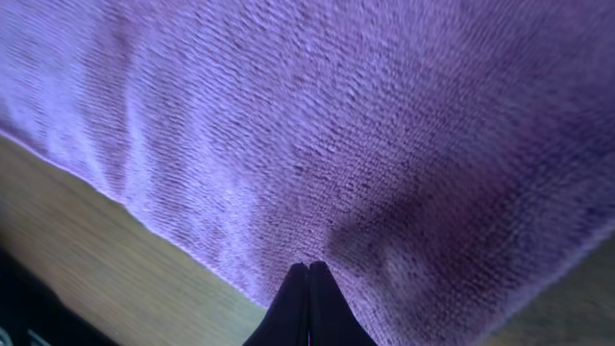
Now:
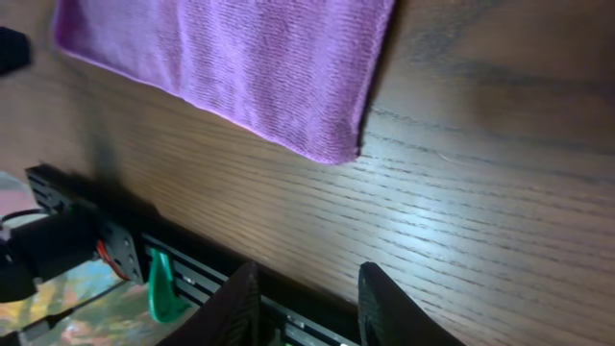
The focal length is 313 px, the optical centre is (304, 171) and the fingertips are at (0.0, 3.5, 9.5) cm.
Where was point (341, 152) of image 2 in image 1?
out of view
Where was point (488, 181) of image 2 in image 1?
out of view
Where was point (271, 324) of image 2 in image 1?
out of view
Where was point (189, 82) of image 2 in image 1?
[142, 199]
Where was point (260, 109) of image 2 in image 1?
[267, 281]
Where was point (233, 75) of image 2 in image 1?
[223, 215]
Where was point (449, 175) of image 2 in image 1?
out of view
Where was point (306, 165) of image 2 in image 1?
out of view
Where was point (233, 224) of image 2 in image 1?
out of view
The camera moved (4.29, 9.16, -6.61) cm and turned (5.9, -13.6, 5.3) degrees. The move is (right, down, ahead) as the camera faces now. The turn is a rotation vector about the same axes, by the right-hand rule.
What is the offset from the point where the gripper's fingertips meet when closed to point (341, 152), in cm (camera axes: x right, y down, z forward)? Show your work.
Match in image 1: out of view, so can't triangulate
Depth ≈ 15.7 cm
Right of the camera = (x − centre x) × depth ÷ focal length = (341 − 304) × 15.7 ÷ 313 = 1.9 cm
Down from the camera = (y − centre y) × depth ÷ focal length = (152 − 171) × 15.7 ÷ 313 = -1.0 cm
From the fingertips = (right, down, depth) − fingertips = (1.9, -1.0, 15.7) − (0.0, 3.5, 9.5) = (1.9, -4.5, 6.2) cm
Would the fingertips close on that exact spot? no
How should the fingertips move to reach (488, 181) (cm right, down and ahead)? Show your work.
Match in image 1: out of view, so can't triangulate
Depth ≈ 13.3 cm
Right of the camera = (x − centre x) × depth ÷ focal length = (488 − 304) × 13.3 ÷ 313 = 7.8 cm
Down from the camera = (y − centre y) × depth ÷ focal length = (181 − 171) × 13.3 ÷ 313 = 0.4 cm
From the fingertips = (right, down, depth) − fingertips = (7.8, 0.4, 13.3) − (0.0, 3.5, 9.5) = (7.8, -3.1, 3.8) cm
Would the fingertips close on that exact spot? no
